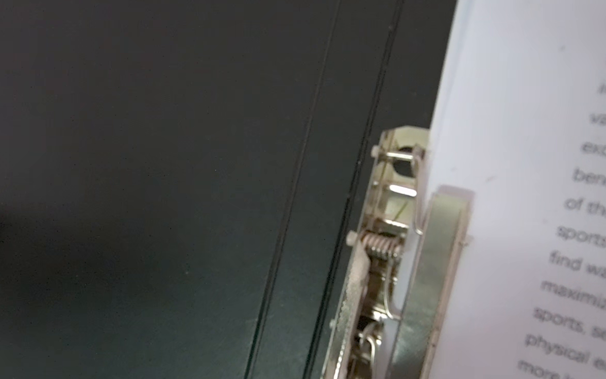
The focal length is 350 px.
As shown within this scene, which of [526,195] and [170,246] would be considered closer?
[526,195]

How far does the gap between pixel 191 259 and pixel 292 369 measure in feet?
0.15

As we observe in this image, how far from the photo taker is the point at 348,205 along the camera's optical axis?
0.10 metres

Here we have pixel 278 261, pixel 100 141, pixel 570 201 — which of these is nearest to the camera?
pixel 570 201

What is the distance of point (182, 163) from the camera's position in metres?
0.12

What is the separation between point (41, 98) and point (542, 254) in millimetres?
178

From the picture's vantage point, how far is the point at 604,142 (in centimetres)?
7.7

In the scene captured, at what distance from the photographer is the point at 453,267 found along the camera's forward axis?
0.279 feet

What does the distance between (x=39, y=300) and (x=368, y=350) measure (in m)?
0.13

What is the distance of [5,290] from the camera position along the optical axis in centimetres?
14.3

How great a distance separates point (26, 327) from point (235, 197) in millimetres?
104

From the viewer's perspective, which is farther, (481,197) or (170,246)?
(170,246)

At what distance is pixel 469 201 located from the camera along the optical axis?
8.6 centimetres

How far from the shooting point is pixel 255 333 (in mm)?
102

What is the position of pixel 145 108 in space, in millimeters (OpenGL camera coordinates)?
(-54, 25, -126)

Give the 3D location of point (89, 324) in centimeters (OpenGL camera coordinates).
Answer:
(-7.7, -4.6, -12.6)

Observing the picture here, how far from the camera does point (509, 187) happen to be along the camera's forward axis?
0.08 m

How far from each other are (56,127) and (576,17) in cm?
16.9

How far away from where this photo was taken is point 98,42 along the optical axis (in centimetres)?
13.7

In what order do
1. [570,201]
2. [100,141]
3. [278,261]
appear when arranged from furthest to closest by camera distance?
[100,141]
[278,261]
[570,201]

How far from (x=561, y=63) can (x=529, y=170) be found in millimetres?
24

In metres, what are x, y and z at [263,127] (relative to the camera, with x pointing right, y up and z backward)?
(-0.012, 0.017, -0.108)

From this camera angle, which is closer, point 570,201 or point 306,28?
point 570,201
